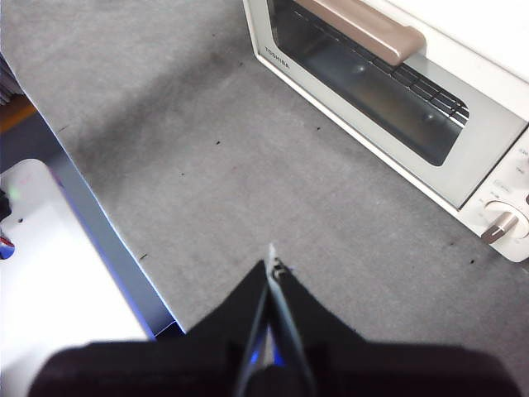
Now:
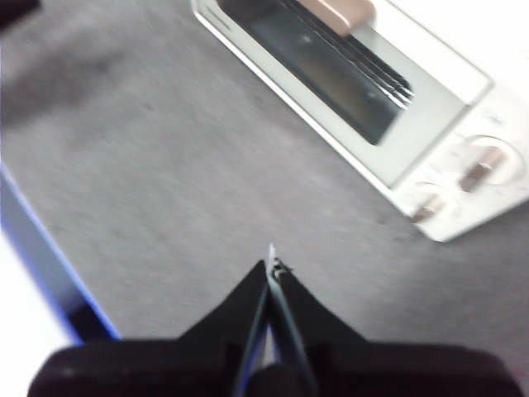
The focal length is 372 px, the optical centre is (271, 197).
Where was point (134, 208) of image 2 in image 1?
[209, 235]
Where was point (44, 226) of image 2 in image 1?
[134, 254]
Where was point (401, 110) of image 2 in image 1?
[461, 130]
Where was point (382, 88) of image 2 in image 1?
[440, 110]
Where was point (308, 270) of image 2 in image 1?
[376, 293]
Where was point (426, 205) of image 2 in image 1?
[497, 224]
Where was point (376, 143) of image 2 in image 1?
[439, 164]
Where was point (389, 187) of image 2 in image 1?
[456, 207]
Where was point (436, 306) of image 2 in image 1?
[517, 330]
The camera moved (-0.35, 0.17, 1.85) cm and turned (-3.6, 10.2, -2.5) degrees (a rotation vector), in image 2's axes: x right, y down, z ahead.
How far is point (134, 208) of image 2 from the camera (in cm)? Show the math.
Same point in image 1: (209, 235)
Lens distortion: small
Without the rotation = (209, 235) rotated by (3.6, -10.2, 2.5) degrees = (137, 208)
Shift in x = 137 - 134 = 3 px, too small to triangulate
Depth by eye ~ 37.1 cm
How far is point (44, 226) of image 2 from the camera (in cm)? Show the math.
Same point in image 1: (134, 254)
Lens distortion: small
Without the rotation = (134, 254) rotated by (3.6, -10.2, 2.5) degrees = (52, 226)
Shift in x = 52 - 44 = 8 px, too small to triangulate
Depth by eye ~ 36.0 cm
